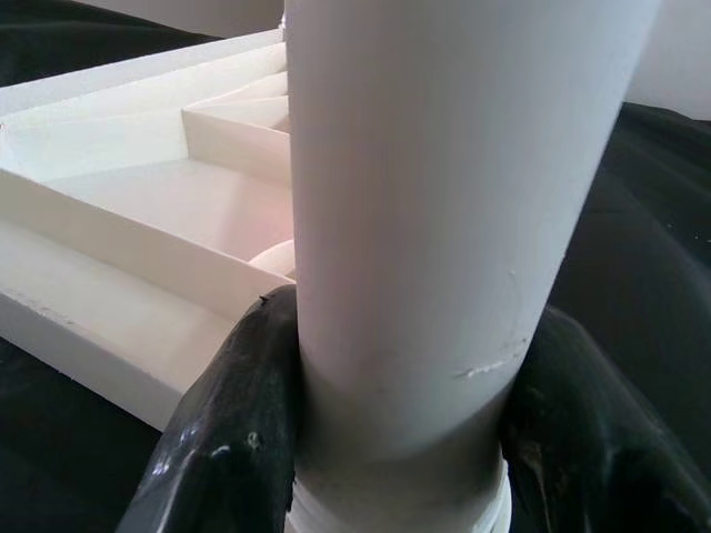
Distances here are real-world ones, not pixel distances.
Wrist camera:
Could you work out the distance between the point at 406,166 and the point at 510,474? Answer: 4.9 cm
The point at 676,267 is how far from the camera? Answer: 25.9 cm
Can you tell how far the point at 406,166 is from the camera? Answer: 5.0 cm
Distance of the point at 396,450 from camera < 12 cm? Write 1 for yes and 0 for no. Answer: 1
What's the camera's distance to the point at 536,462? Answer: 6.1 cm
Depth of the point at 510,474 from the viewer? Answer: 6.7 cm
